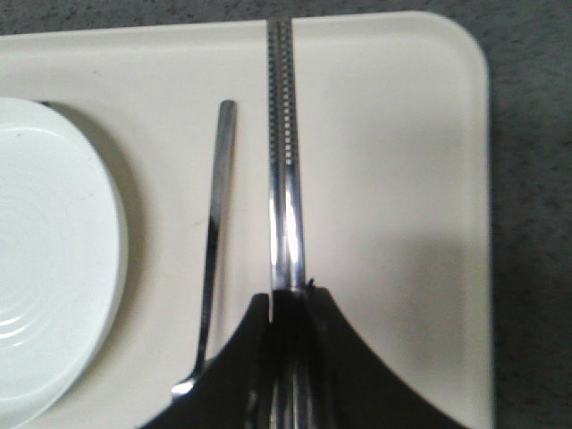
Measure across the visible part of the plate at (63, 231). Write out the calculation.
Physical span: about 14.6 cm
Edge pixels: (63, 117), (63, 393)
Apparent span = 393 - 117 = 276 px
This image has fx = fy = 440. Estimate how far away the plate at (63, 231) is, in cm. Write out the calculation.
Distance = focal length * physical span / apparent span = 440 * 14.6 / 276 = 23.3 cm
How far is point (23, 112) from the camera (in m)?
0.255
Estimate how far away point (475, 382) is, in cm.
17.9
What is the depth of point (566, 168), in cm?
19.2
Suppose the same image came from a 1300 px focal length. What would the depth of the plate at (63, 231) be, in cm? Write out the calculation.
Distance = focal length * physical span / apparent span = 1300 * 14.6 / 276 = 68.8 cm
